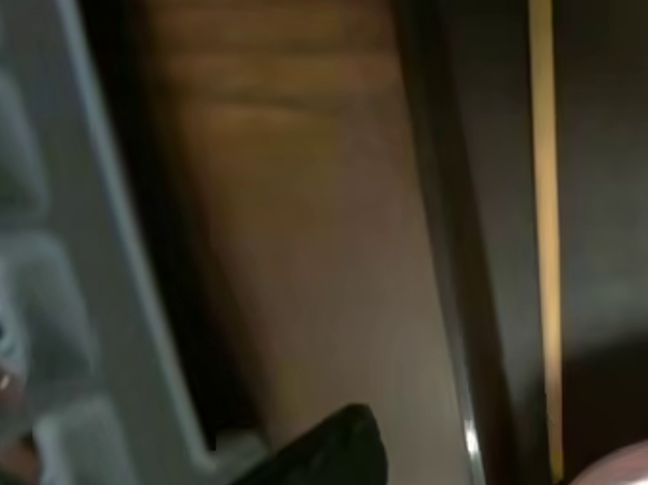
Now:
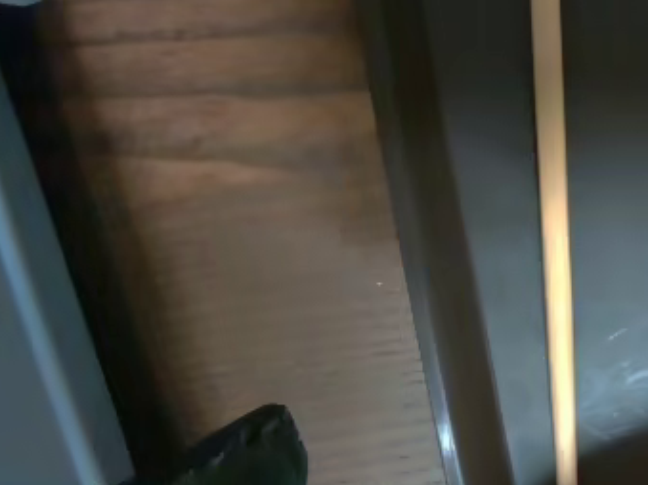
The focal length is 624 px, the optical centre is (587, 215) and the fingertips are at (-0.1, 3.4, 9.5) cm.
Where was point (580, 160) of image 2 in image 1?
[567, 118]
